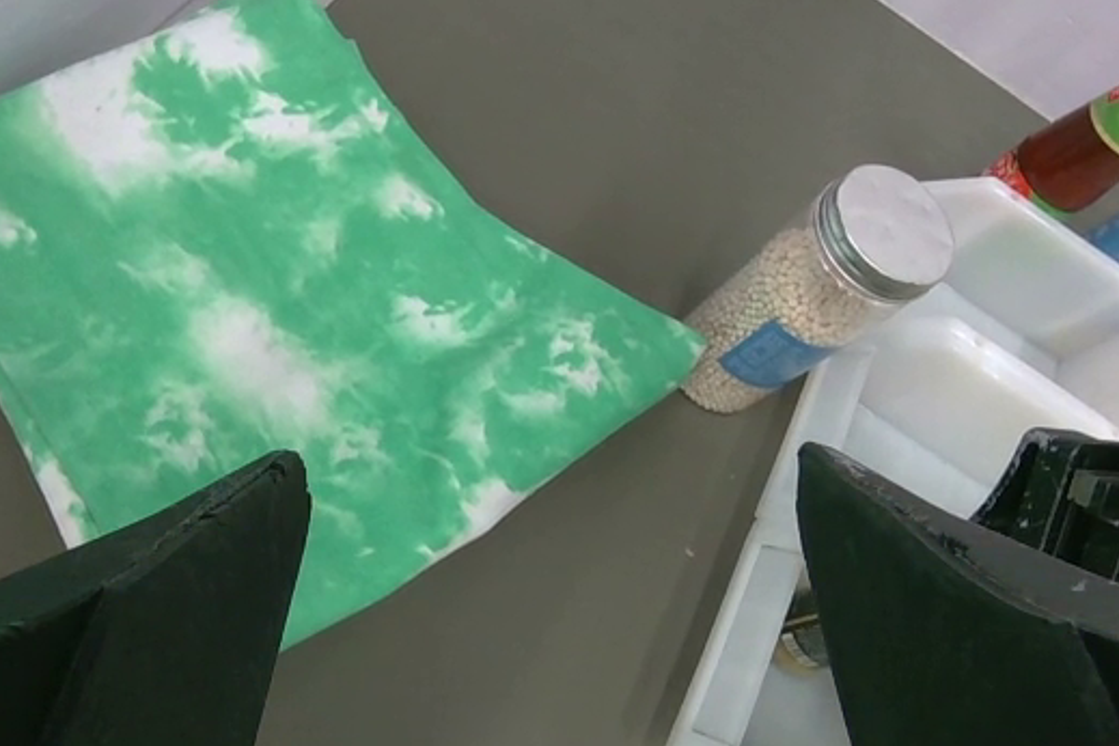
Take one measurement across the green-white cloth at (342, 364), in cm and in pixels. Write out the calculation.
True size ≈ 26.2 cm
Opposite edges: (168, 31), (442, 554)
Apparent size = √((442 - 168)² + (554 - 31)²) = 590 px
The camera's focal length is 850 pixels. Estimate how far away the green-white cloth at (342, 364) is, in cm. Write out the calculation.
Distance = focal length × true size / apparent size = 850 × 26.2 / 590 = 37.7 cm
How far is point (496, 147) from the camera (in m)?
0.471
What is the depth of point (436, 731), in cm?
34.6
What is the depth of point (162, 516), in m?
0.110
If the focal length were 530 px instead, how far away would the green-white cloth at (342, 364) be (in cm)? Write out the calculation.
Distance = focal length × true size / apparent size = 530 × 26.2 / 590 = 23.5 cm
